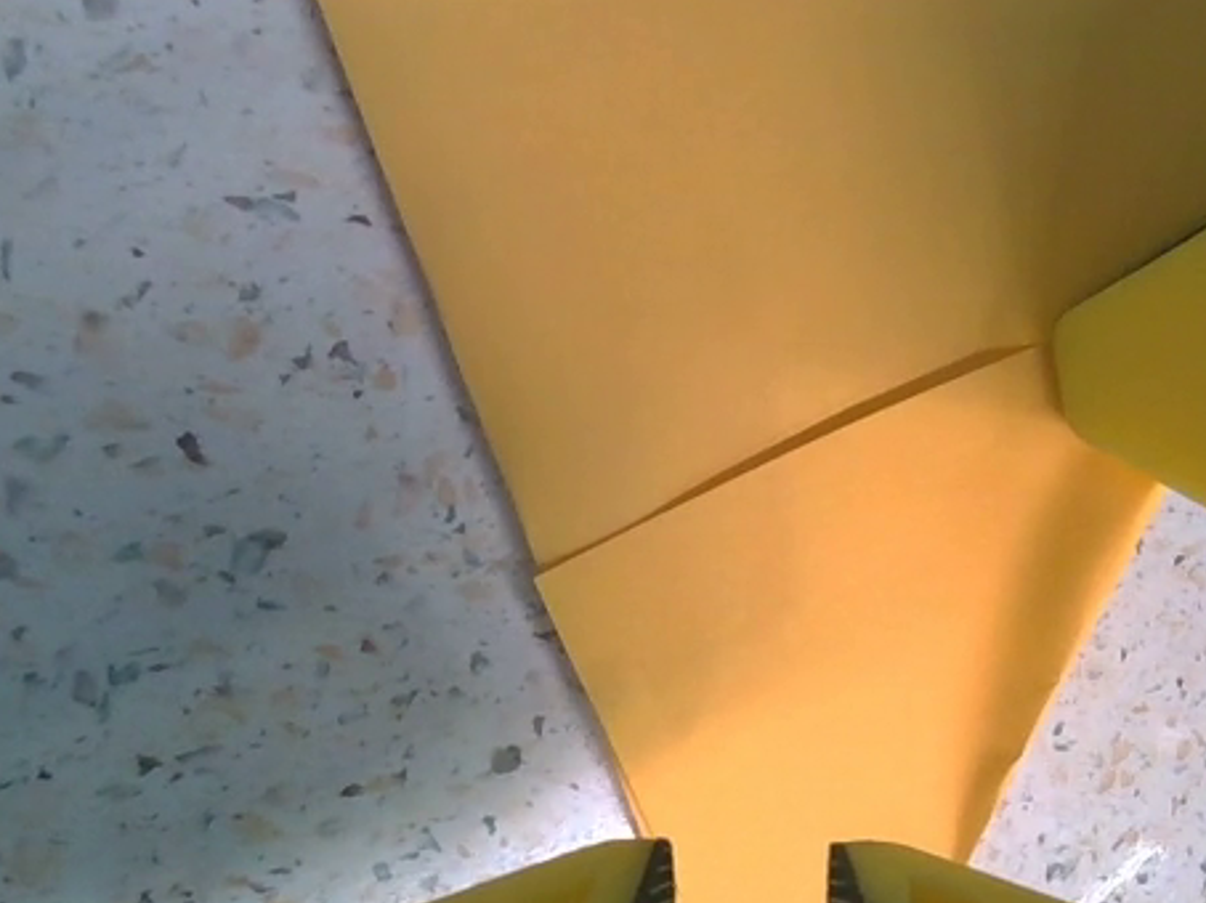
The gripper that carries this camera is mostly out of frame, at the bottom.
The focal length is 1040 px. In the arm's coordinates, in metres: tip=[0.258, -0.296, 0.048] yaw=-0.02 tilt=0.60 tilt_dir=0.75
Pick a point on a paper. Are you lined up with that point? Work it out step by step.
Paper: pixel (755, 152)
Going straight down, the gripper lands at: (618, 772)
Gap right in the picture ≈ 0.017 m
Gap up in the picture ≈ 0.075 m
Picture right, in the arm's axes = (cos(yaw), sin(yaw)) = (cos(-0.02), sin(-0.02)) = (1.000, -0.020)
Picture up, in the arm's axes = (-sin(yaw), cos(yaw)) = (0.020, 1.000)
Move = gap right × picture right + gap up × picture up = 0.017 × (1.000, -0.020) + 0.075 × (0.020, 1.000) = (0.019, 0.075) m
Goal = tip + move = (0.258, -0.296) + (0.019, 0.075) = (0.277, -0.221) m
Length of the move = √(0.019² + 0.075²) = 0.077 m
Lined up (within 0.02 m)? 0.077 ≥ 0.02, so no
